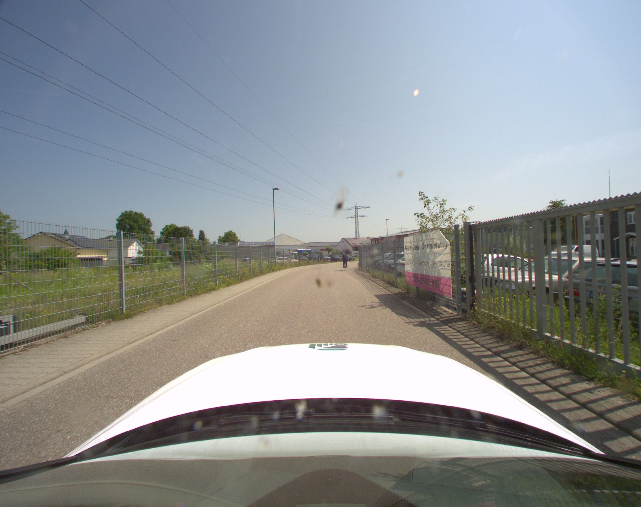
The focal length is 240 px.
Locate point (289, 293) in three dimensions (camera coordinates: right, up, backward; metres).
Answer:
(-1.35, -1.57, -9.17)

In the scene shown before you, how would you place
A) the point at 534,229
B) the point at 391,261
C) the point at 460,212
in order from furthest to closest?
the point at 391,261 > the point at 460,212 > the point at 534,229

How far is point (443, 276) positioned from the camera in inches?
245

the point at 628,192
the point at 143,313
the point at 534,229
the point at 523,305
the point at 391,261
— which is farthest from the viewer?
the point at 391,261

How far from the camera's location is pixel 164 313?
6144mm

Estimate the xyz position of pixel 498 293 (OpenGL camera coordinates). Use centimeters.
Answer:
(336, -79, -464)

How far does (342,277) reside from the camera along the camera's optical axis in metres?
15.1

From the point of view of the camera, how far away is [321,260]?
3524cm

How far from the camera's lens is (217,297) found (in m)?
8.27

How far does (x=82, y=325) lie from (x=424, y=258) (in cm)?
848

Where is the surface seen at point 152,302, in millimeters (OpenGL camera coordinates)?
(-4917, -1415, -6842)

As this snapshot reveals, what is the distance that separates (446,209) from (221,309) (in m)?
7.53

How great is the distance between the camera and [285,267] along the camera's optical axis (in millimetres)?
25497

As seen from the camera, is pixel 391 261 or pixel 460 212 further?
pixel 391 261

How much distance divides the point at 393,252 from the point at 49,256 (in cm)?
1016

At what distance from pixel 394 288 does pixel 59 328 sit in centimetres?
955

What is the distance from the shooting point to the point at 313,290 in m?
9.84

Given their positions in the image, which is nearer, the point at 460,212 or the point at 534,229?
the point at 534,229

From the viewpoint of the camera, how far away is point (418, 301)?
7.15 metres

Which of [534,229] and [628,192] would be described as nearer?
[628,192]

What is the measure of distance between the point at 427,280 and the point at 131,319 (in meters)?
7.75

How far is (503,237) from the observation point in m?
4.51

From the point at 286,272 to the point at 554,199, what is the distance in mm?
49840
